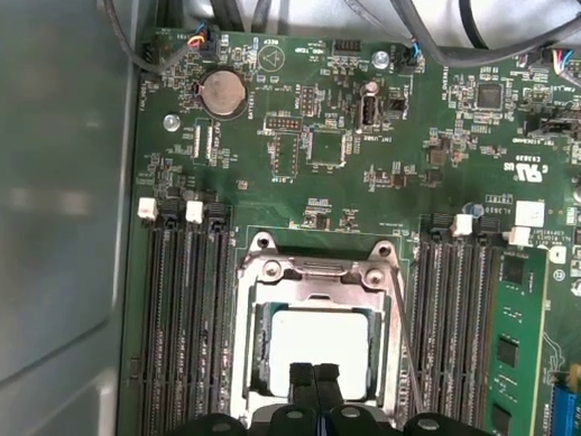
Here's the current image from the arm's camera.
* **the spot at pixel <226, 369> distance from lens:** 20.7 cm
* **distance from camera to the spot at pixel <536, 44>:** 19.4 cm
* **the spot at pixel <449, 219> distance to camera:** 19.3 cm
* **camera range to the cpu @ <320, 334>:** 19.8 cm
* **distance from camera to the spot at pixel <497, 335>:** 19.6 cm
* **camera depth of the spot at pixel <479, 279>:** 20.2 cm
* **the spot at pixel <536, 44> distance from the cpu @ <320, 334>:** 16.0 cm
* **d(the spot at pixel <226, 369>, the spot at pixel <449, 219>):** 12.1 cm
